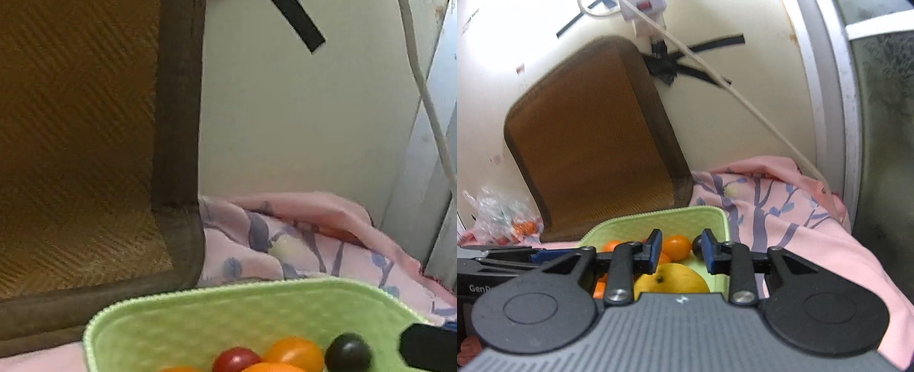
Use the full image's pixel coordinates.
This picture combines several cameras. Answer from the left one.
Tell me the distance from the camera to point [98, 158].
The camera is 311 millimeters from point [98, 158].
How much is the distance from the green tray near [118, 329] to point [101, 216]?
Straight line: 135 millimeters.
How far apart, point to point, are point [356, 334] and point [338, 127]?
~239 millimeters
Compute the depth of the green tray near [118, 329] in camera coordinates.
It's about 204 millimeters away.
Give an estimate of the distance between point [93, 354] and point [357, 9].
Best guess: 358 millimeters.
Distance, point [93, 206] to point [98, 158]?
My estimate is 34 millimeters.
Could you estimate how far point [357, 9] is from the camera?
It's about 398 millimeters away.
